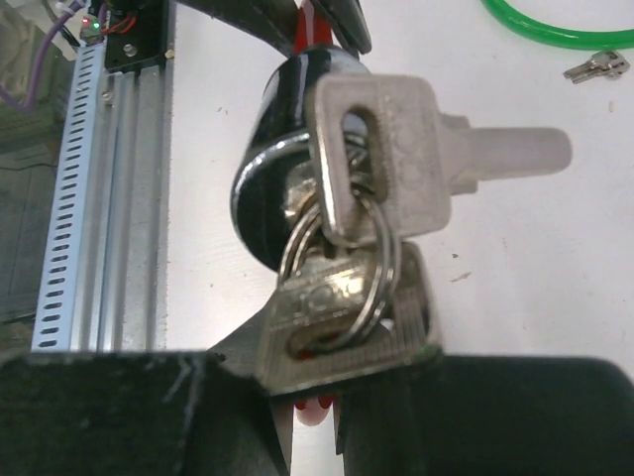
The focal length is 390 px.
Figure out whether the spot at [383, 203] or the spot at [217, 224] is nearer the camera. the spot at [383, 203]
Estimate depth: the spot at [326, 169]. about 6.4 cm
Quick one: depth of the spot at [70, 322]? about 32.9 cm
How far is the spot at [225, 109] from me, looking through this camera? about 36.9 cm
How far from the camera would you say the spot at [70, 331] is? about 32.6 cm
